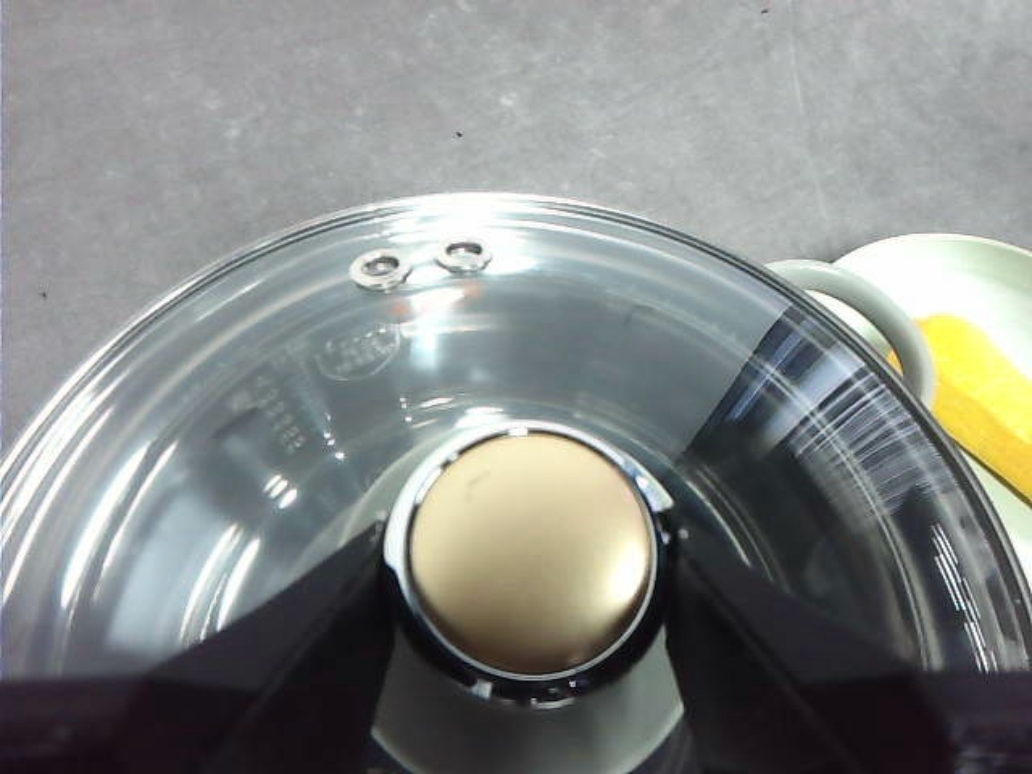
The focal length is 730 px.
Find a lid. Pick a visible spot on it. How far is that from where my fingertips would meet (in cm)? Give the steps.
Where the fingertips would meet: pixel (527, 535), depth: about 13.3 cm
Lid: pixel (255, 420), depth: about 18.7 cm
Forward = object depth - fingertip depth = 18.7 - 13.3 = 5.4 cm
Right of the fingertips: about -6.9 cm
Down from the fingertips: about -1.9 cm
Total distance = sqrt(forward^2 + right^2 + down^2) = sqrt(5.4^2 + (-6.9)^2 + (-1.9)^2) = 9.0 cm
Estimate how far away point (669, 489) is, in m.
0.202
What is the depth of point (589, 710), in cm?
11.2
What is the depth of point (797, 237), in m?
0.402
